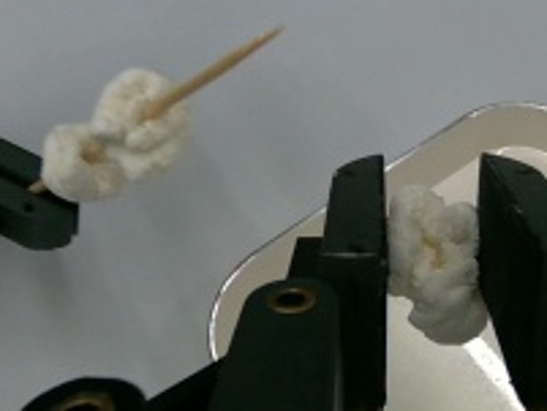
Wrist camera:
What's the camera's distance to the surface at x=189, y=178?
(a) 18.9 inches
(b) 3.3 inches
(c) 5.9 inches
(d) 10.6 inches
d
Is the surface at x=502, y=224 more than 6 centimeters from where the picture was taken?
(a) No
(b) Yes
b
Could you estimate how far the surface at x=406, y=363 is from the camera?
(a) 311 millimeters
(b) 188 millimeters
b
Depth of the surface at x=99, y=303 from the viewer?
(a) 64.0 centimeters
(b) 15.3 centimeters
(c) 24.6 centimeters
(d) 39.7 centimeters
c
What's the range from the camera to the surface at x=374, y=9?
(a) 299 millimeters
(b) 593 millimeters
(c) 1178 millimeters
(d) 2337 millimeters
a
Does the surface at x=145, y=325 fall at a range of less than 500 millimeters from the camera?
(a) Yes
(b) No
a
